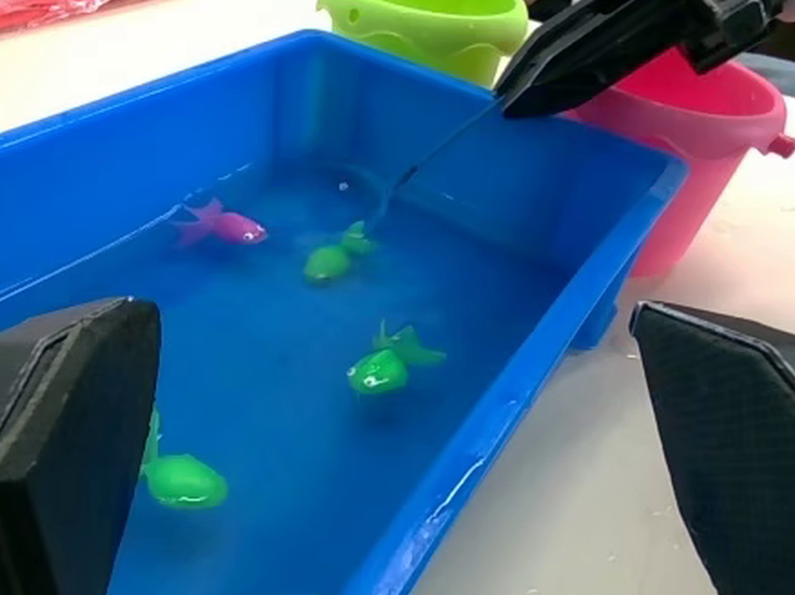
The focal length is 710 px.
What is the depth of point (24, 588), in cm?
6.2
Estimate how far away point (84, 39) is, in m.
0.52
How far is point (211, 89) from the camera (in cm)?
29.4
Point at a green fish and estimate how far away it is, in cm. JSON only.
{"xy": [180, 479], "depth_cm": 20.2}
